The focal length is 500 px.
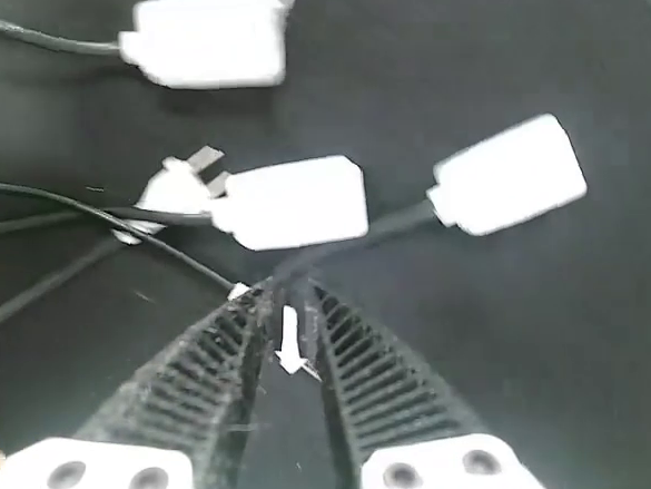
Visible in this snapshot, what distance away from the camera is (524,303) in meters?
0.225

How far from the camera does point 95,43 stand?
0.202 meters

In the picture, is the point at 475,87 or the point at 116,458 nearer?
the point at 116,458

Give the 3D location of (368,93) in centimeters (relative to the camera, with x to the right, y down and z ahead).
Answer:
(1.8, -6.4, 21.2)

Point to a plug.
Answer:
(291, 346)

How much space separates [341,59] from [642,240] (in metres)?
0.155

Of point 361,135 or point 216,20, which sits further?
point 361,135

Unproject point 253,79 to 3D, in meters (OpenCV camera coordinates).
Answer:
(-0.029, -0.065, 0.198)

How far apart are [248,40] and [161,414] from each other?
148 millimetres

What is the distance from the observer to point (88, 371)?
21.3cm

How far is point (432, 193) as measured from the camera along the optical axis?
0.669 feet

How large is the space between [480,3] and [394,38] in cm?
4.0

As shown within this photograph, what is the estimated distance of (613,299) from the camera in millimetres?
228

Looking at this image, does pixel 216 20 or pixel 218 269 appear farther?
pixel 218 269

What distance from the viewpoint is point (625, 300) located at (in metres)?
0.229

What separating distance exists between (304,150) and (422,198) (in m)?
0.055

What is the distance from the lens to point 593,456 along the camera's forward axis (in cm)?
23.3

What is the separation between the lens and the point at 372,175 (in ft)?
0.706
